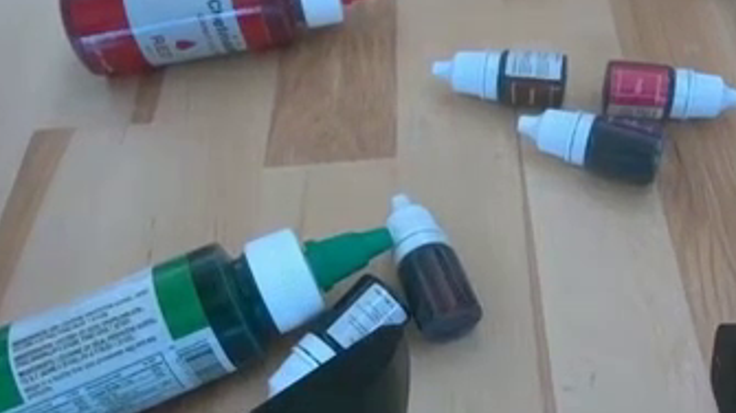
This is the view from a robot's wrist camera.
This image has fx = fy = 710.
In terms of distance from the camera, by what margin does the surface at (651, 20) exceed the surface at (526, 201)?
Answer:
4.1 cm
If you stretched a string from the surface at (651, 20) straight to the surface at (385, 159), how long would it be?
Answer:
12.3 cm
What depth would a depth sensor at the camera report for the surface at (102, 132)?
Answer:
28.1 cm
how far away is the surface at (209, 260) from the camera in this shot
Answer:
20.3 cm
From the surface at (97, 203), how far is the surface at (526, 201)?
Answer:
14.6 cm
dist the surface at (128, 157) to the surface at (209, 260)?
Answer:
8.7 cm
